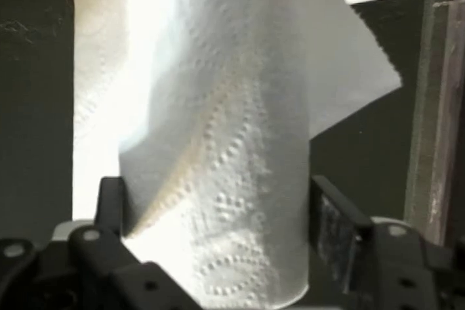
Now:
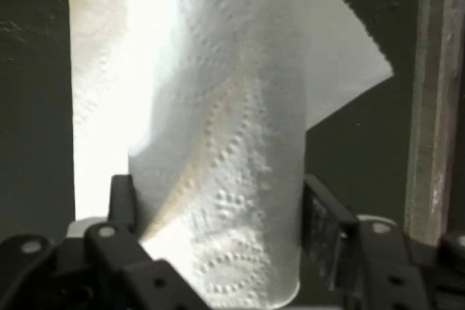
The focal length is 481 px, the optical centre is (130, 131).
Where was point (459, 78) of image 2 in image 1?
[461, 89]
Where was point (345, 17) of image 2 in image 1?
[354, 26]
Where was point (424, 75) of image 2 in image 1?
[427, 85]
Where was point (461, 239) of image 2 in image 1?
on the gripper
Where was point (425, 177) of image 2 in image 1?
[425, 186]
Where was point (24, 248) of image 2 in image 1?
on the gripper
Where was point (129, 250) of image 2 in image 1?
on the gripper
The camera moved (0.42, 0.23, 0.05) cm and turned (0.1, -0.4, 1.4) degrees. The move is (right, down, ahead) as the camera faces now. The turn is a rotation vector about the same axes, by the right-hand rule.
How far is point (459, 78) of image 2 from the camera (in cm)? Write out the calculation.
In image 1: (461, 89)
Lens distortion: small
Without the rotation = (461, 89) rotated by (-0.1, 0.4, -1.4) degrees = (465, 81)
Shift in x = 465 - 459 = 6 px, too small to triangulate
Depth by eye ~ 33.3 cm
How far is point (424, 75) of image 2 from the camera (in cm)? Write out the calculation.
In image 1: (427, 85)
Lens distortion: small
Without the rotation = (427, 85) rotated by (-0.1, 0.4, -1.4) degrees = (430, 78)
Shift in x = 430 - 424 = 6 px, too small to triangulate
Depth by eye ~ 34.9 cm
